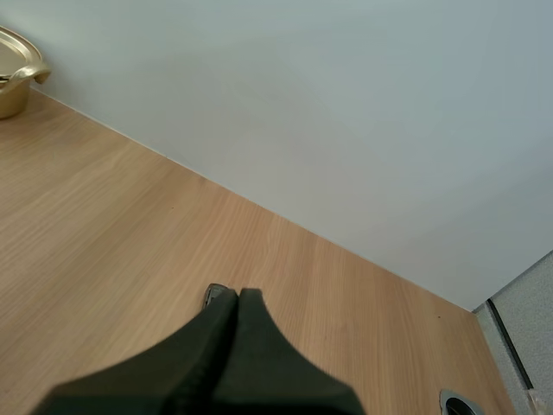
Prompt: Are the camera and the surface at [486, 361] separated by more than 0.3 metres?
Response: Yes.

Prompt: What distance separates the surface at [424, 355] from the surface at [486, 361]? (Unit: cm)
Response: Around 13 centimetres.

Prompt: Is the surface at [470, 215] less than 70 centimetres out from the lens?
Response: Yes.

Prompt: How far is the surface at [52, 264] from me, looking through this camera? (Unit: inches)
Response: Around 13 inches.

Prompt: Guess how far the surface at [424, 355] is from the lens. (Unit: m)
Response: Around 0.47 metres.

